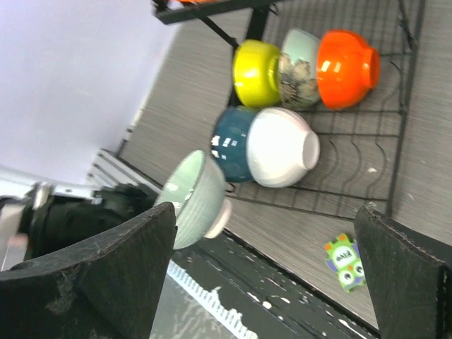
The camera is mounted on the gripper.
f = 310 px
Does the green toy come after or before the image centre in a right-to-left scan?
Answer:
before
In the camera image, does the green toy fail to be on the gripper's right?
Answer:
no
To keep the part of the dish rack at [349, 181] in the shot while discarding one half, right or left, which half goes?
Answer:
left
